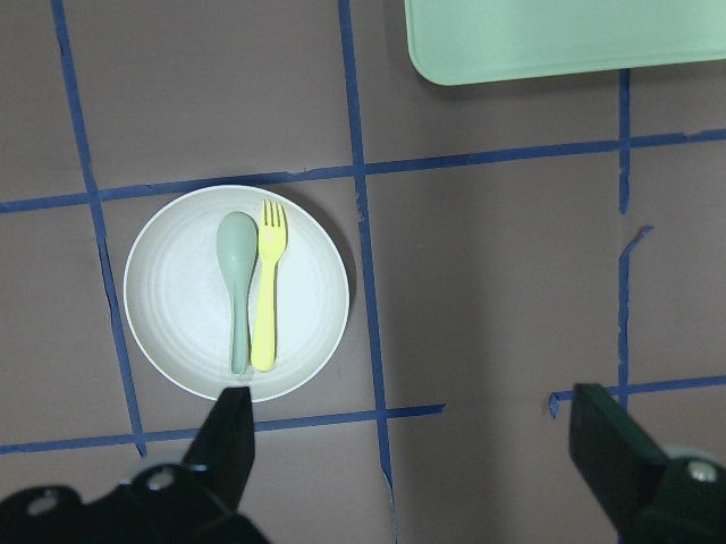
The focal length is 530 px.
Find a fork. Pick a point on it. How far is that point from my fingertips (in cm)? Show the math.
Where the fingertips would meet: at (410, 399), depth ≈ 15.9 cm
Fork: at (273, 226), depth ≈ 48.3 cm
Forward = object depth - fingertip depth = 48.3 - 15.9 = 32.4 cm
Right of the fingertips ≈ -10.1 cm
Down from the fingertips ≈ -7.9 cm
Straight-line distance = √(forward² + right² + down²) = √(32.4² + (-10.1)² + (-7.9)²) = 34.8 cm
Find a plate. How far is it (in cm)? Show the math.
Location: (175, 291)
Edge pixels: (124, 293), (348, 293)
Size in the image = 348 - 124 = 224 px
Real size ≈ 20.3 cm
Distance = focal length · real size / size in the image = 530 · 20.3 / 224 = 48.0 cm
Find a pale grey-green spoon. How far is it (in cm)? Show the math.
Location: (235, 232)
Edge pixels: (237, 212), (237, 373)
Size in the image = 373 - 212 = 161 px
Real size ≈ 15.1 cm
Distance = focal length · real size / size in the image = 530 · 15.1 / 161 = 49.7 cm
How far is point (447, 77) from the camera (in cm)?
46.6
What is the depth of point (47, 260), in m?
0.493
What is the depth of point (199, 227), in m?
0.486
